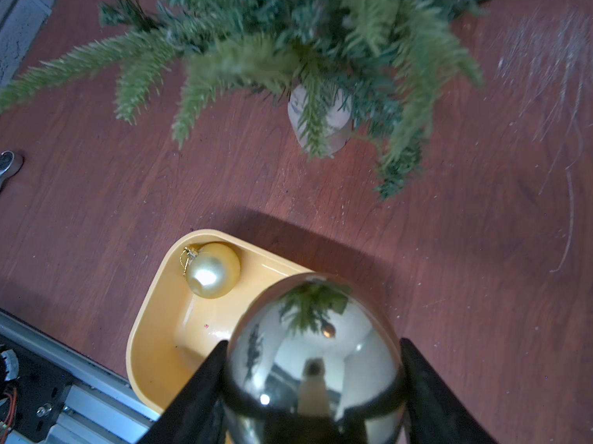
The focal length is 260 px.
To fit around the gold ball @ 212,271, the fingers should spread 0.055m.
Seen from the camera, the gold ball @ 212,271 lies at a depth of 0.278m.
